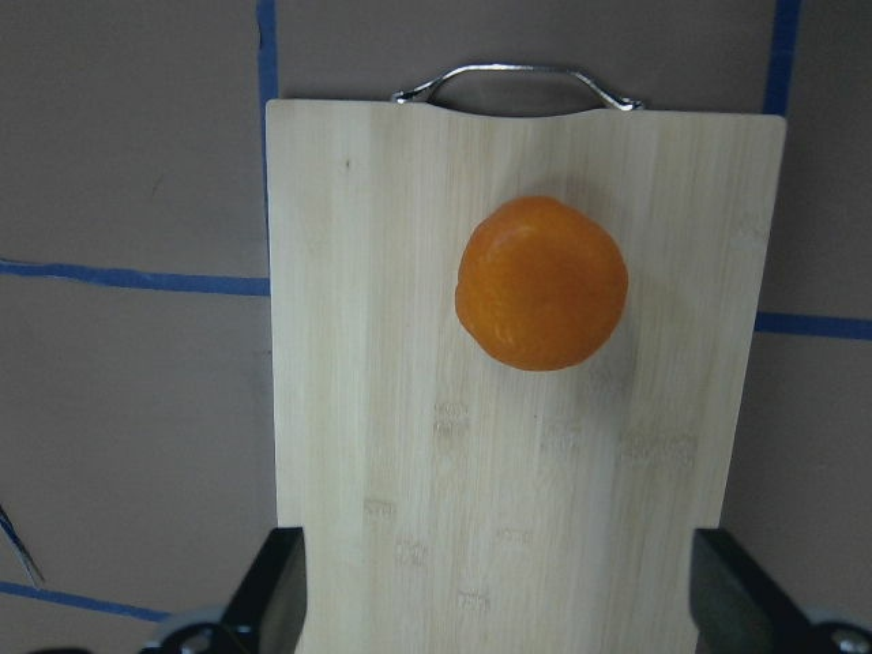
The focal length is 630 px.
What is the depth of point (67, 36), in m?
0.33
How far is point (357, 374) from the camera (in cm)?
34.2
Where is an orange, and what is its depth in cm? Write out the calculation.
Position in the image: (540, 296)
Endpoints: (502, 362), (578, 211)
Size in pixels = sqrt((578 - 502)**2 + (362 - 211)**2) = 169 px
Physical size ~ 6.9 cm
Depth = focal length * physical size / size in pixels = 630 * 6.9 / 169 = 25.7 cm
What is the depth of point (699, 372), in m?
0.30
